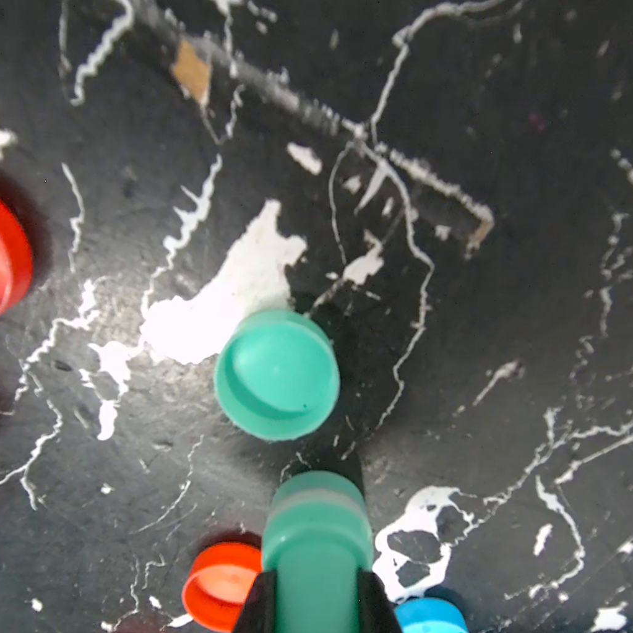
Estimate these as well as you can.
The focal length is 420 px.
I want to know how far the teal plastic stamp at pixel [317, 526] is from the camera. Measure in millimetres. about 90 mm
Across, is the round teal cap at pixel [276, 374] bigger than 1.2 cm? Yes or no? yes
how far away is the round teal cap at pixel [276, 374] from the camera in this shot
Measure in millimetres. about 92 mm
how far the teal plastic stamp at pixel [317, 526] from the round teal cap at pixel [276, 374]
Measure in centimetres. about 3.2 cm
